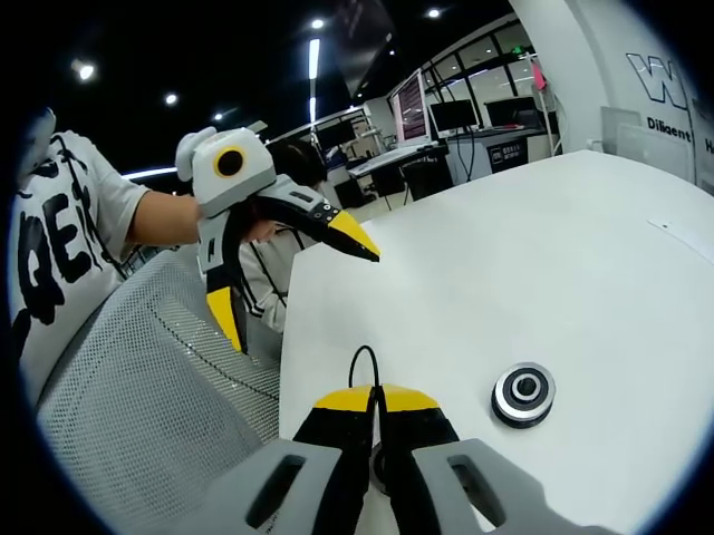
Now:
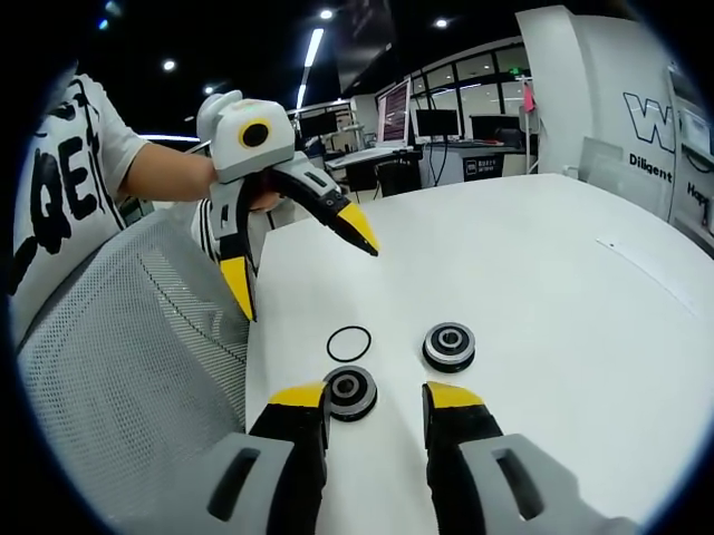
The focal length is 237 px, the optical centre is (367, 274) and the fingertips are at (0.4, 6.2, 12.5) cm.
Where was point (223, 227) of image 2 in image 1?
[211, 261]
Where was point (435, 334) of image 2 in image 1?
[508, 382]
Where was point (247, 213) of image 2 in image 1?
[238, 242]
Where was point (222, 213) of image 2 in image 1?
[209, 247]
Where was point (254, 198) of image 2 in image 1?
[250, 227]
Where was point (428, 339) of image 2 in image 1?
[500, 387]
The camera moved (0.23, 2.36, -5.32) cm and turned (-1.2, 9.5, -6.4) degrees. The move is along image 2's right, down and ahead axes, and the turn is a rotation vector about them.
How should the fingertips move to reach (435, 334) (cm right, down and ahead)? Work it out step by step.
Same point in image 1: (508, 382)
Lens distortion: too large to triangulate
Depth ≈ 18.6 cm
Right of the camera ≈ 5.6 cm
Down from the camera ≈ 5.0 cm
Offset = (right, down, depth) - fingertips = (5.6, 5.0, 18.6) - (0.4, 6.2, 12.5) = (5.2, -1.2, 6.1) cm
Between the fingers? no
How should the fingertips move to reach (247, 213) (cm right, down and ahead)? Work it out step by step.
Same point in image 1: (238, 242)
Lens distortion: too large to triangulate
Depth ≈ 18.8 cm
Right of the camera ≈ -10.8 cm
Down from the camera ≈ -5.5 cm
Offset = (right, down, depth) - fingertips = (-10.8, -5.5, 18.8) - (0.4, 6.2, 12.5) = (-11.2, -11.7, 6.3) cm
Between the fingers? no
